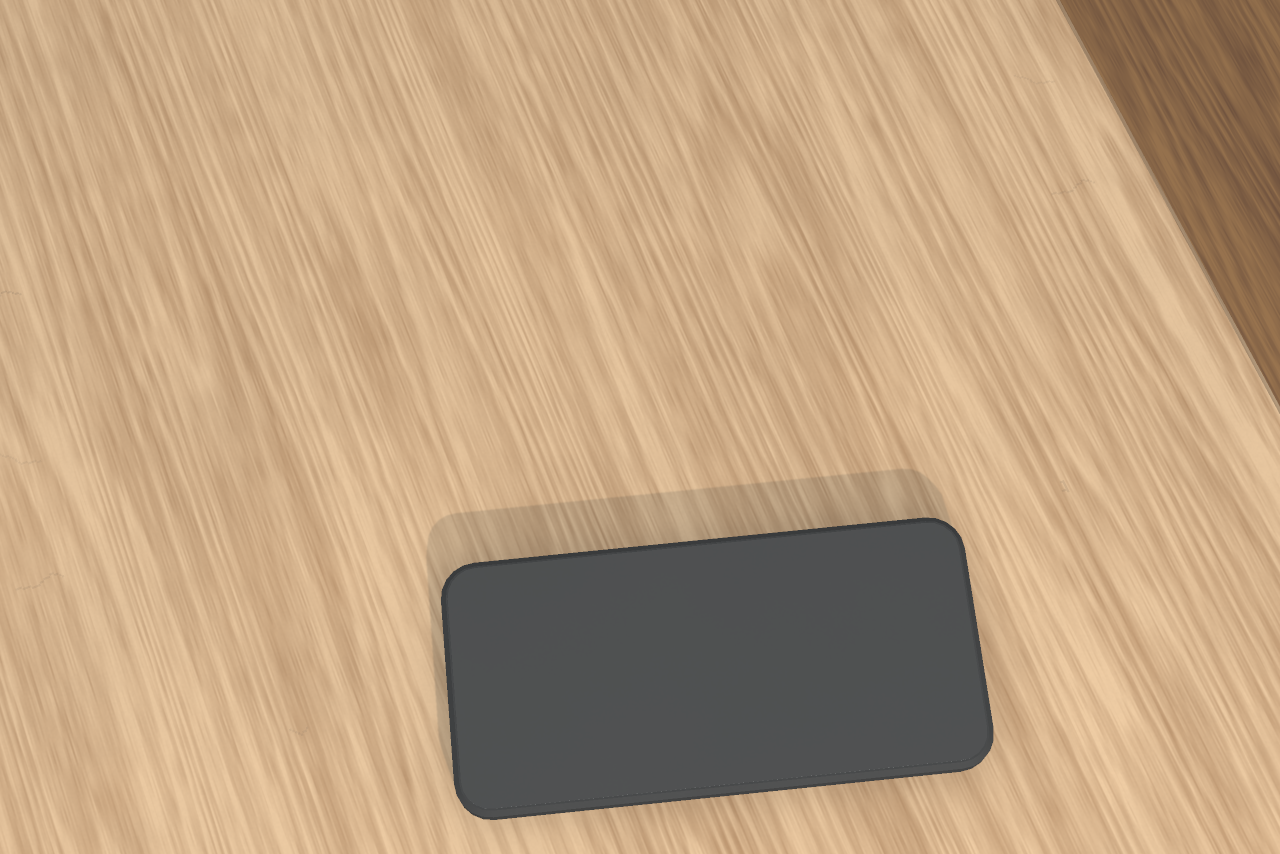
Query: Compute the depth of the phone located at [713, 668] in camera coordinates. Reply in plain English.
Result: Roughly 21.3 inches.
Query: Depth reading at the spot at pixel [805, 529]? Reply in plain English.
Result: 21.9 inches or so.
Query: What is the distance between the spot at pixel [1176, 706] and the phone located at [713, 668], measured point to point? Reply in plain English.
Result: They're about 4.9 inches apart.
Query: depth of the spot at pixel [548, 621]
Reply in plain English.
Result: Looks like 21.5 inches.
